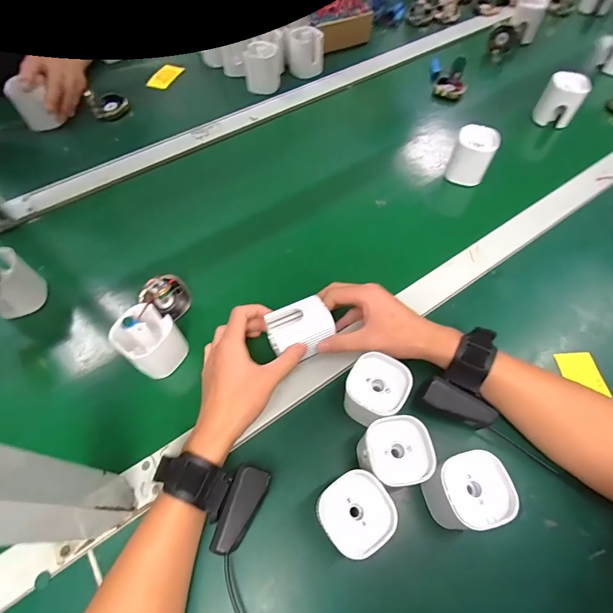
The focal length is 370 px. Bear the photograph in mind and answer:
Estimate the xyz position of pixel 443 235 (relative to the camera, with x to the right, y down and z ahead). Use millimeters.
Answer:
(253, -130, 676)

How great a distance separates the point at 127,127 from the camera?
679 millimetres

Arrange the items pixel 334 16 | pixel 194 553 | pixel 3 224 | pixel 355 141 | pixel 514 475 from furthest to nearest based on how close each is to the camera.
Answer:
pixel 334 16 > pixel 355 141 > pixel 3 224 > pixel 514 475 > pixel 194 553

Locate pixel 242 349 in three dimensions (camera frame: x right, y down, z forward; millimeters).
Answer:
(-62, 41, 355)

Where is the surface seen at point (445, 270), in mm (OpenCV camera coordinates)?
(183, -47, 484)

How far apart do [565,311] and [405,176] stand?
0.335 m

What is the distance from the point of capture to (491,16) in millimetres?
868

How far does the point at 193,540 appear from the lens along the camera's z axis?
301 millimetres

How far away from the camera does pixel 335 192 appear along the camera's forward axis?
68.7 centimetres

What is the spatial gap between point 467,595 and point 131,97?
2.886ft

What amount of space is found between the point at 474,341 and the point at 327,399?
168 millimetres

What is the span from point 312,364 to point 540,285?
0.319 metres

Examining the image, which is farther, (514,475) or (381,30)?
(381,30)

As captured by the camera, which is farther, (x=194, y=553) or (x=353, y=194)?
(x=353, y=194)

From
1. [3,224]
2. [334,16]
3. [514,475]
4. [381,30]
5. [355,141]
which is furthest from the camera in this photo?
[381,30]

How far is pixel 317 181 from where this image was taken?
2.244ft

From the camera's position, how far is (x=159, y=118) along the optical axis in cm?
69.5

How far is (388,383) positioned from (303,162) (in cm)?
47.8

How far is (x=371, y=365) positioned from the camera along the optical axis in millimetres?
350

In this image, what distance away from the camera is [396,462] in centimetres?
31.3

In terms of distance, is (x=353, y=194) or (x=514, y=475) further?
(x=353, y=194)

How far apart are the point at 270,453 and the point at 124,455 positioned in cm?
14.6

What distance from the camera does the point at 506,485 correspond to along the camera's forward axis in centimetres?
29.7
